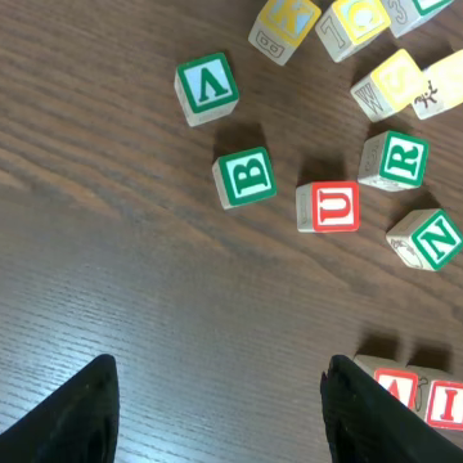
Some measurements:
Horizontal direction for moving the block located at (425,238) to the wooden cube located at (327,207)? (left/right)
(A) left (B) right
A
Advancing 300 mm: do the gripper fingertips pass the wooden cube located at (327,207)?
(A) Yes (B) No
A
